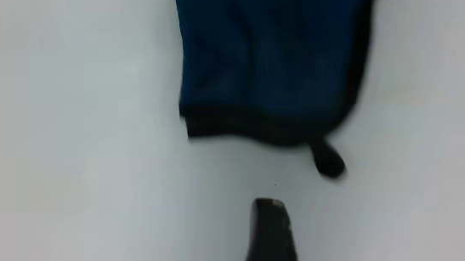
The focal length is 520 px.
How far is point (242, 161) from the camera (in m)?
0.307
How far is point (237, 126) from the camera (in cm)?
28.8
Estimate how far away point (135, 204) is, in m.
0.311
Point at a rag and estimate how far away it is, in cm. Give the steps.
Location: (269, 31)
Endpoints: (178, 12), (366, 57)
Size in the image = sqrt((366 - 178)**2 + (57 - 12)**2) = 193 px
Real size ~ 10.7 cm
Distance = focal length * real size / size in the image = 520 * 10.7 / 193 = 28.8 cm
